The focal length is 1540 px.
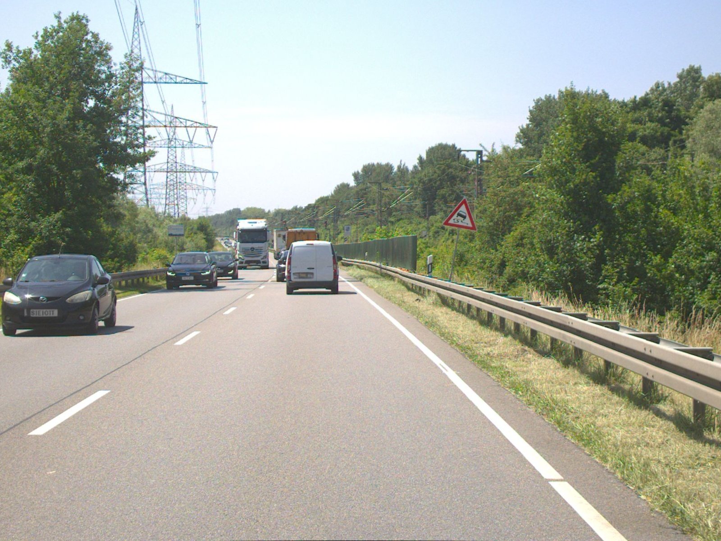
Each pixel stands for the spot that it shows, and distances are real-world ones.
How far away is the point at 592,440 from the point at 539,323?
8.12 metres

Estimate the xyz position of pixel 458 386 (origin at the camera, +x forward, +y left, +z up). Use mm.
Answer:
(16331, -1039, -1216)

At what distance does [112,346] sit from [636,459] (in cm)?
1371

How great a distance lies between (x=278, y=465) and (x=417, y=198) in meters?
26.6

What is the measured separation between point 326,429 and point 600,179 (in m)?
26.9

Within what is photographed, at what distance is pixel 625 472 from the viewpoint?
33.9 feet

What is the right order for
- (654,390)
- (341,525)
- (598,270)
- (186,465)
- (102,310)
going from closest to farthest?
(341,525)
(186,465)
(654,390)
(102,310)
(598,270)

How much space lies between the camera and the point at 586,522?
845 centimetres

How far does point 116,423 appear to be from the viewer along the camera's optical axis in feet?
43.0

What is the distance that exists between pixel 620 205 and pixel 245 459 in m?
28.8

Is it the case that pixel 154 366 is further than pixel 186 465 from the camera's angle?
Yes

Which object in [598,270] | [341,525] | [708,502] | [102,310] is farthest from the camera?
[598,270]

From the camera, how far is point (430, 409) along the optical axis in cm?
1415

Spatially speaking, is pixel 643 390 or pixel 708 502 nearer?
pixel 708 502

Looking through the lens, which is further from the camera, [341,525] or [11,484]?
[11,484]

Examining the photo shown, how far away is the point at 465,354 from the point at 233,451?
998cm

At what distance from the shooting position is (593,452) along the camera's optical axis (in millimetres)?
11296

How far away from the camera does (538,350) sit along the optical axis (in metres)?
20.7

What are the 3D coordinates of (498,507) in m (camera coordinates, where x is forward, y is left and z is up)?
(8.95, -0.80, -1.37)

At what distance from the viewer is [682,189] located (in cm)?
3851

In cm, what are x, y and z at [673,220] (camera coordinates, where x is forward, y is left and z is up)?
(3812, -770, 122)

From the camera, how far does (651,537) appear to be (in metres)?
8.03

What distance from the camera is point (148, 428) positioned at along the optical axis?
12.8 m
